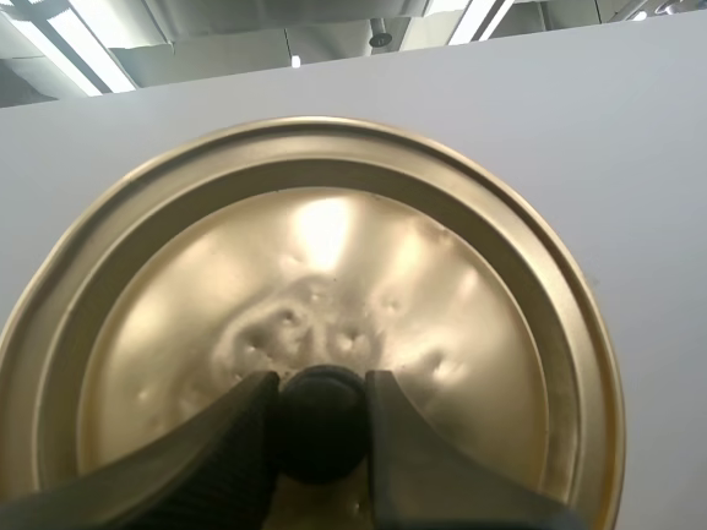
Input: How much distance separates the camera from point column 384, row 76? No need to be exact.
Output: 0.45 metres
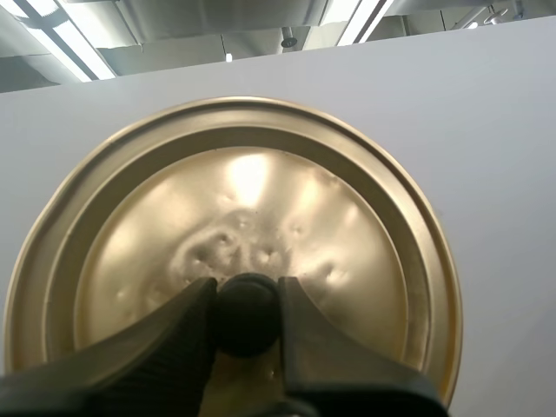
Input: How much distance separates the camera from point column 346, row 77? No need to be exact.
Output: 0.45 metres
